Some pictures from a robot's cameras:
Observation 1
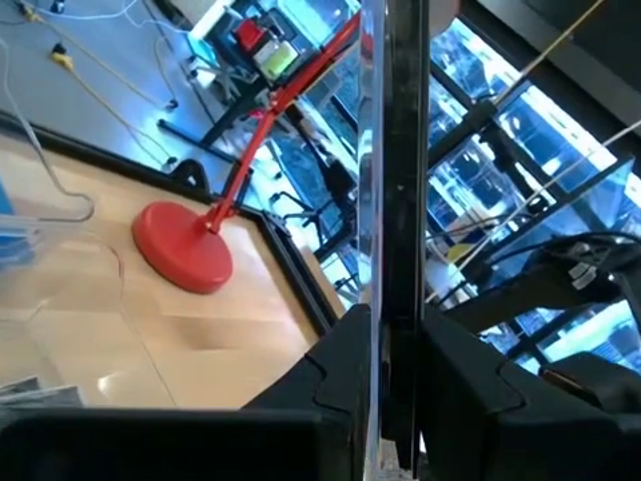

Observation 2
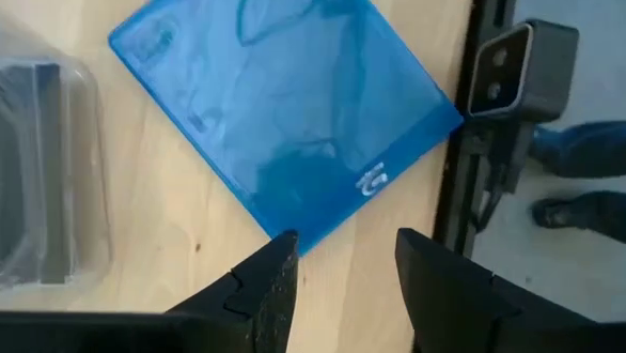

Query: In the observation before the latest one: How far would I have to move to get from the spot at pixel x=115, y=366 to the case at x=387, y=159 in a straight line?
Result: Around 0.405 metres, point to point.
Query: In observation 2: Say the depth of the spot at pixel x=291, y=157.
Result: 0.208 metres from the camera.
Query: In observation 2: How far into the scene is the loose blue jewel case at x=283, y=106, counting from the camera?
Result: Approximately 0.207 metres.
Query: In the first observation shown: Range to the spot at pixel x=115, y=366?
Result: Around 0.406 metres.
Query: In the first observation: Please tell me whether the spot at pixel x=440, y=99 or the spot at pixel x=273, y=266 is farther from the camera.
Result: Farther: the spot at pixel x=440, y=99
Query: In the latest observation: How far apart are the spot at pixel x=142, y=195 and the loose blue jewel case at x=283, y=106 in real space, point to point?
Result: Estimated: 0.102 metres.
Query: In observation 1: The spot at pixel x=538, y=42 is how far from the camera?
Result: Around 3.260 metres.
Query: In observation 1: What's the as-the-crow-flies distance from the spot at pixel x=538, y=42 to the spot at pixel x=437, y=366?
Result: My estimate is 3.914 metres.
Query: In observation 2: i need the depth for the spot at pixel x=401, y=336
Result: About 0.221 metres from the camera.
